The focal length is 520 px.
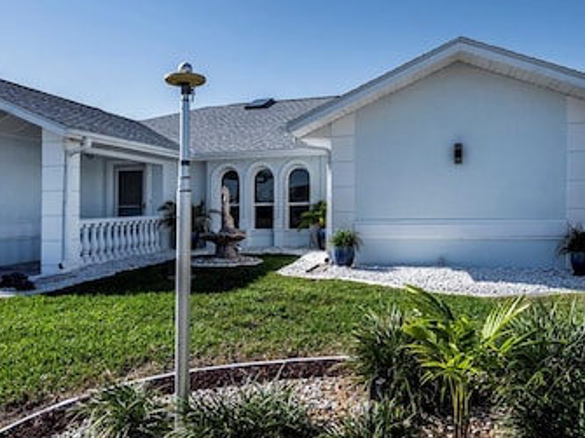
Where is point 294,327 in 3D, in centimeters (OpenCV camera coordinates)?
(-2, 134, 656)

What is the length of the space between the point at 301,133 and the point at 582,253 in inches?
233

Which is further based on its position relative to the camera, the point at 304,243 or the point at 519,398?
the point at 304,243

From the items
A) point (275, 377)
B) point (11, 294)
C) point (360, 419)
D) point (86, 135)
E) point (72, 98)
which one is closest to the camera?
point (360, 419)

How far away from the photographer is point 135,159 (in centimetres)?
1314

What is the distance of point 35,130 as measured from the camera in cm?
1202

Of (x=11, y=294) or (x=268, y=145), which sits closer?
(x=11, y=294)

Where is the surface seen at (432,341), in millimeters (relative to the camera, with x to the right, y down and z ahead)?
(735, 664, 3004)

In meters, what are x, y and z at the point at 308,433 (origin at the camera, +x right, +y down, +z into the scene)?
(0.07, 1.28, 3.18)

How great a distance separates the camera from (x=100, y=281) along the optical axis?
9.54m

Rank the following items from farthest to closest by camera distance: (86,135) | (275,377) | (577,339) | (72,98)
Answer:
(72,98)
(86,135)
(275,377)
(577,339)

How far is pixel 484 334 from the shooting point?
10.3 feet

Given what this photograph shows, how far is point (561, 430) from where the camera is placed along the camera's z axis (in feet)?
9.49

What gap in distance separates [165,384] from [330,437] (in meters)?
2.10

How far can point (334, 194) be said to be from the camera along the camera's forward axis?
12.0 meters

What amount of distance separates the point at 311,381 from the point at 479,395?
1243 mm

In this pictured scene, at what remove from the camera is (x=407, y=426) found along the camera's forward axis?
300cm

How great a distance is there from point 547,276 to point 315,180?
7.30 meters

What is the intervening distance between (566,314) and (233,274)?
7026mm

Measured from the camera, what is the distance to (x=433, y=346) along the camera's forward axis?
3.07 m

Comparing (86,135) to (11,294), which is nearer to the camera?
(11,294)

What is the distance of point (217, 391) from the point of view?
13.5 feet

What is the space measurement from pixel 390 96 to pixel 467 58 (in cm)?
163
